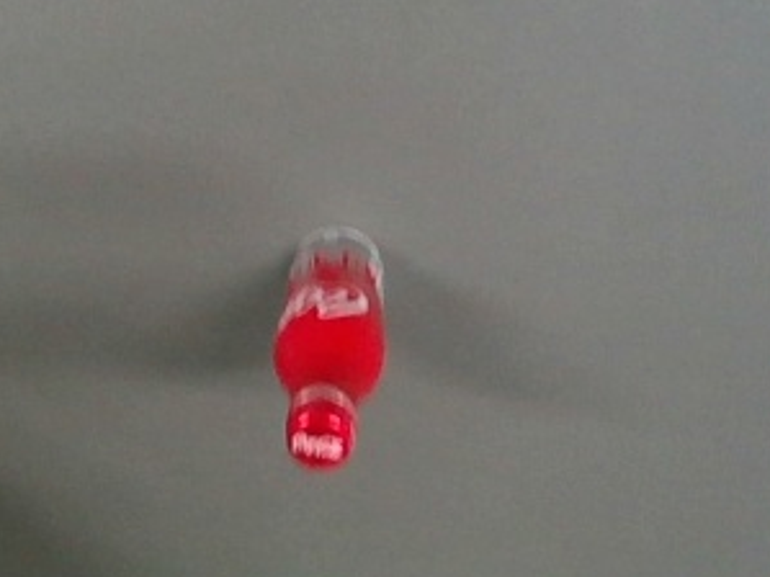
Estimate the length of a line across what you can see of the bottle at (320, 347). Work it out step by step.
True span ≈ 5.0 cm
Edges: (276, 347), (385, 347)
Span in the image = 385 − 276 = 109 px
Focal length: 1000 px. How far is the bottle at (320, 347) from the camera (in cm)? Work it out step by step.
Depth = focal length × true span / span in the image = 1000 × 5.0 / 109 = 45.9 cm
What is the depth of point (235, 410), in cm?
59.9
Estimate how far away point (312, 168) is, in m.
0.541
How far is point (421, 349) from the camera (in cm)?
57.8
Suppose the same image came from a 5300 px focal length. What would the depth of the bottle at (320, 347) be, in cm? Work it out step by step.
Depth = focal length × true span / span in the image = 5300 × 5.0 / 109 = 243.1 cm
